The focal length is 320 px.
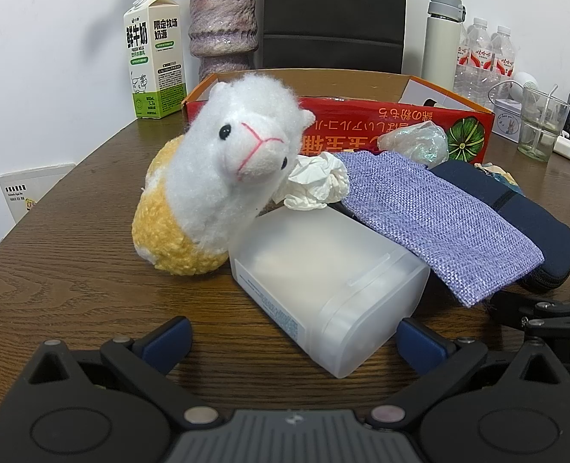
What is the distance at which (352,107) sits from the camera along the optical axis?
10.98 inches

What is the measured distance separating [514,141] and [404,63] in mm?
299

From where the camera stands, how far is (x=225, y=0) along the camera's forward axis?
0.447 m

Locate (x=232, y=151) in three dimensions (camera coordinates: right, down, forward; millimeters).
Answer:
(-19, -29, 113)

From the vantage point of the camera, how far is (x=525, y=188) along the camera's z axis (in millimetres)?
298

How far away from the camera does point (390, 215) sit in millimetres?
171

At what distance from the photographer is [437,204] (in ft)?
0.593

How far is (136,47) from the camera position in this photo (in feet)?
1.409

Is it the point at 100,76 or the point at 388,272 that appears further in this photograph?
the point at 100,76

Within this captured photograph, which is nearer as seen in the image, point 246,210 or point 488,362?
point 488,362

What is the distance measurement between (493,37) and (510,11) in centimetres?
10.6

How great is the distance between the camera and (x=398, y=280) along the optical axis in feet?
0.399

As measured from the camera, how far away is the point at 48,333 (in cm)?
14.9

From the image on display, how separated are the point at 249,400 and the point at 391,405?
8.5cm

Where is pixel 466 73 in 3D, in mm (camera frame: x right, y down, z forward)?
(390, -349, 553)

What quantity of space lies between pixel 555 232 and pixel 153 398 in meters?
0.254

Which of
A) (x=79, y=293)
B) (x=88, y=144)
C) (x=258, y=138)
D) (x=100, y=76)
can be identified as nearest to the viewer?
(x=258, y=138)

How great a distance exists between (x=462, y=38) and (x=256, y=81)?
65.4cm

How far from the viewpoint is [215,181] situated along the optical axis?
125mm

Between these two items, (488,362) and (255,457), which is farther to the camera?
(488,362)

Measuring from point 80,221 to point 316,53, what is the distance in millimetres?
475

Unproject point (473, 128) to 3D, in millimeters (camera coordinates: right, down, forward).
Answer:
(203, -114, 291)

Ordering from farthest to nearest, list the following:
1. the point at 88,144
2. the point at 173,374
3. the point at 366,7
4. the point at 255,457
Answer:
1. the point at 88,144
2. the point at 366,7
3. the point at 173,374
4. the point at 255,457
